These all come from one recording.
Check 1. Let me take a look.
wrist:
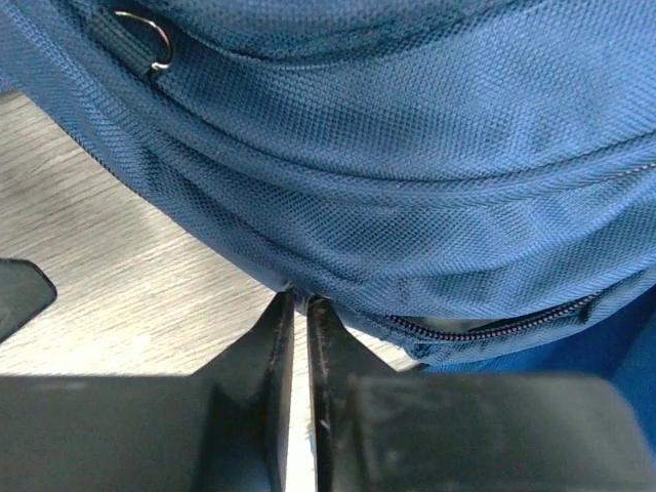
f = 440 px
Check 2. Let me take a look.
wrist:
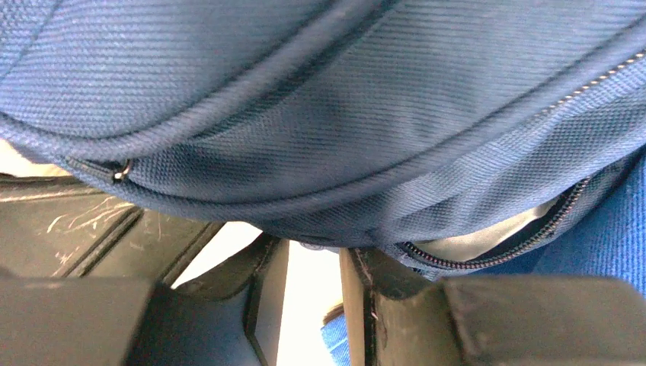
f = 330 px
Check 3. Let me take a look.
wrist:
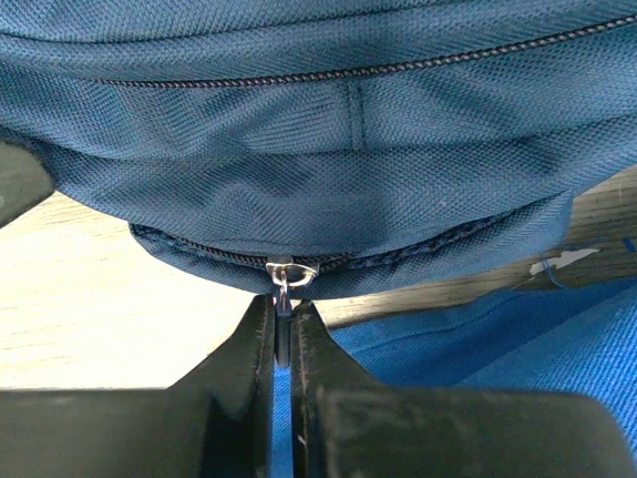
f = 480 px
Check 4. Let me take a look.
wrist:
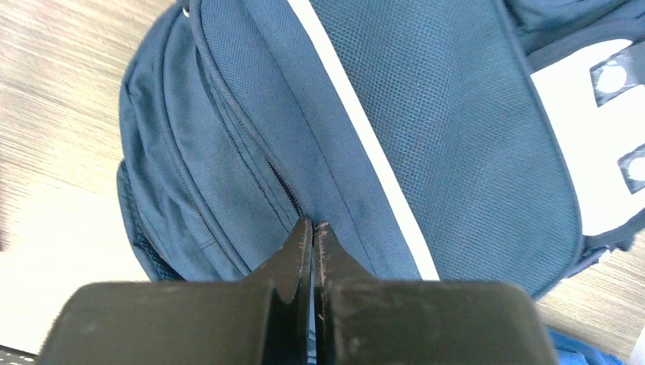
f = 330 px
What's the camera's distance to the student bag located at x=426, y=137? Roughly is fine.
18cm.
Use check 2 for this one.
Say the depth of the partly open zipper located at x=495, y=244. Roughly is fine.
13cm.
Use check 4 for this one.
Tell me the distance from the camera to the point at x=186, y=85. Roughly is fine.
17cm.
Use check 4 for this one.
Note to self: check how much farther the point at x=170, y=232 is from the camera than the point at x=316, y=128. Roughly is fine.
5cm.
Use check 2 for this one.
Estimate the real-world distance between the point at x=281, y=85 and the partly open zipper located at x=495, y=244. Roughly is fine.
11cm.
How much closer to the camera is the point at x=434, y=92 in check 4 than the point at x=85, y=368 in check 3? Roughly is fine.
9cm.
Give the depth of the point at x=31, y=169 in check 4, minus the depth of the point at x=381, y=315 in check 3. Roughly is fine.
6cm.
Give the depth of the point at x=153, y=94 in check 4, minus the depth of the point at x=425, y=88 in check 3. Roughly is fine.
6cm.
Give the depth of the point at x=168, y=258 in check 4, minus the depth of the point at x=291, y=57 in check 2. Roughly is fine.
14cm.
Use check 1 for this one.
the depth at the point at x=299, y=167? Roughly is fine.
9cm.
